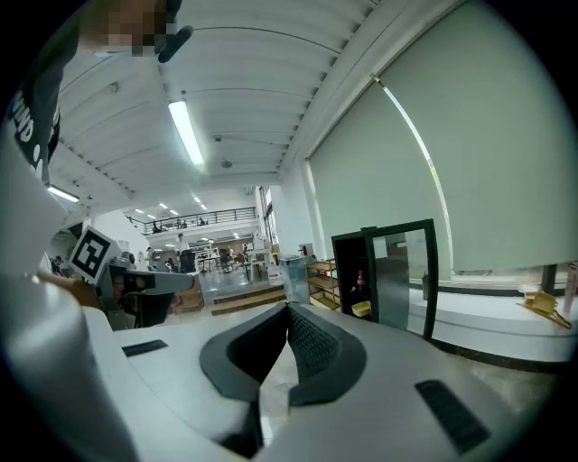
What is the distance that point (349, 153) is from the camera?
151.0cm

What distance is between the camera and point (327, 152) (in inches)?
74.73

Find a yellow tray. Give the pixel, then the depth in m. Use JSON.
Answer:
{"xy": [361, 310], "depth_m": 0.825}

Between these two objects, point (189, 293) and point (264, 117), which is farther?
point (189, 293)

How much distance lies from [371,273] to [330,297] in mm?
1622

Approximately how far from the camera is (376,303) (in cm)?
60.2

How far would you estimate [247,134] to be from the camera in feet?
6.24

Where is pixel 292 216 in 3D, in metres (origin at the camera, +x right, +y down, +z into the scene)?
(0.090, -0.419, 3.081)

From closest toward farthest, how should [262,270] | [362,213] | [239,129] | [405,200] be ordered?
[405,200] < [362,213] < [239,129] < [262,270]

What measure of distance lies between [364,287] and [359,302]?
0.18 meters

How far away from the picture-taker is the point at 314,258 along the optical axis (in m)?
2.24

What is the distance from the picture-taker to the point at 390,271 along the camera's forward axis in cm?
60.5

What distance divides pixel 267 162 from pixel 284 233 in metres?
1.85

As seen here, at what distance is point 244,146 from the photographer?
2.16 m

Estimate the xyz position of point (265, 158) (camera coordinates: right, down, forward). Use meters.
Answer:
(-0.482, -1.651, 2.698)

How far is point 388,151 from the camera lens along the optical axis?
1.03 meters

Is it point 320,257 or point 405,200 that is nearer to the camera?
point 405,200

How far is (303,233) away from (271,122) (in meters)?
2.02
